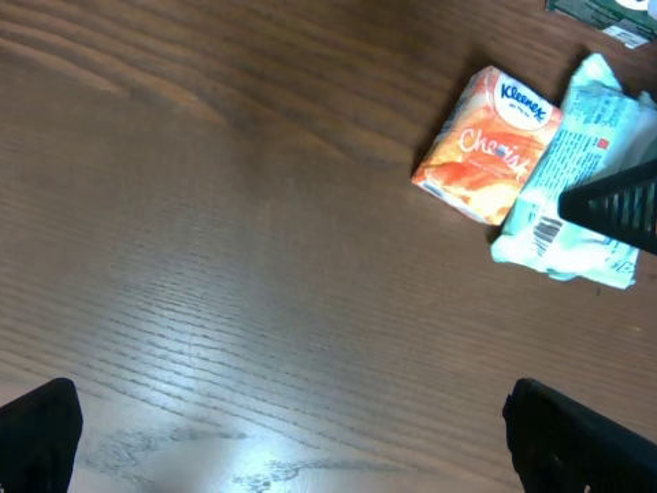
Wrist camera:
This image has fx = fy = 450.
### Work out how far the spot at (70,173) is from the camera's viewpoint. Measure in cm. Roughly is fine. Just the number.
24

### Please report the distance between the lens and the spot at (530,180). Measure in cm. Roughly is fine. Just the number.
26

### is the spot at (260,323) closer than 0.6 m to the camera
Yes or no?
yes

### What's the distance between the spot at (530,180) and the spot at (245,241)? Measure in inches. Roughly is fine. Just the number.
7

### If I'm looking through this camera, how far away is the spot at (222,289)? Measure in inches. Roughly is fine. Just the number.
10

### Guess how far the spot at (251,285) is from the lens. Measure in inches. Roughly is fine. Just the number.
10

